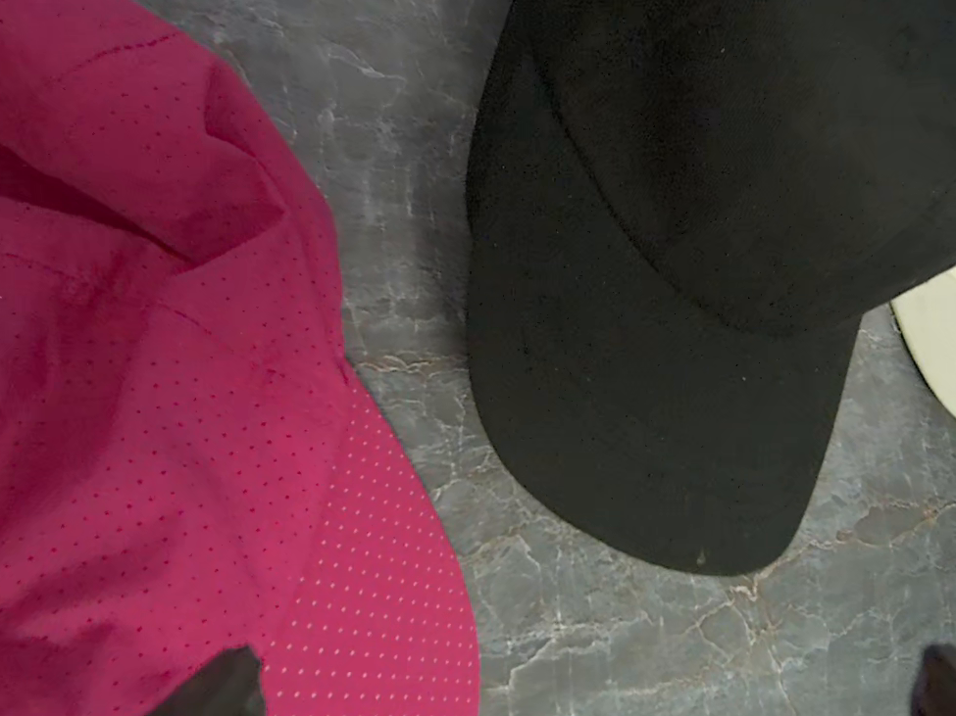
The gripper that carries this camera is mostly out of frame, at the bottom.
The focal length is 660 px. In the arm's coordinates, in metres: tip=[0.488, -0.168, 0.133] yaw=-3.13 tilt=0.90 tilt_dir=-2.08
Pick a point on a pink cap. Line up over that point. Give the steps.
Pink cap: at (11, 452)
Going straight down, the gripper lands at: (371, 602)
Error right in the picture ≈ -0.081 m
Error up in the picture ≈ 0.034 m
Picture right, in the arm's axes = (cos(yaw), sin(yaw)) = (cos(-3.13), sin(-3.13)) = (-1.000, -0.012)
Picture up, in the arm's axes = (-sin(yaw), cos(yaw)) = (0.012, -1.000)
Move = error right × picture right + error up × picture up = -0.081 × (-1.000, -0.012) + 0.034 × (0.012, -1.000) = (0.081, -0.033) m
New position = tip + move = (0.488, -0.168) + (0.081, -0.033) = (0.569, -0.201) m
Distance to move = √(0.081² + (-0.033)²) = 0.087 m
Lined up already (within 0.02 m)? 0.087 ≥ 0.02, so no
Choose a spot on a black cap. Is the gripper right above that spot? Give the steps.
Black cap: at (763, 133)
Going straight down, the gripper lands at: (371, 602)
Error right in the picture ≈ 0.072 m
Error up in the picture ≈ 0.113 m
Picture right, in the arm's axes = (cos(yaw), sin(yaw)) = (cos(-3.13), sin(-3.13)) = (-1.000, -0.012)
Picture up, in the arm's axes = (-sin(yaw), cos(yaw)) = (0.012, -1.000)
Move = error right × picture right + error up × picture up = 0.072 × (-1.000, -0.012) + 0.113 × (0.012, -1.000) = (-0.071, -0.114) m
New position = tip + move = (0.488, -0.168) + (-0.071, -0.114) = (0.417, -0.282) m
Distance to move = √((-0.071)² + (-0.114)²) = 0.134 m
Lined up (within 0.02 m)? 0.134 ≥ 0.02, so no
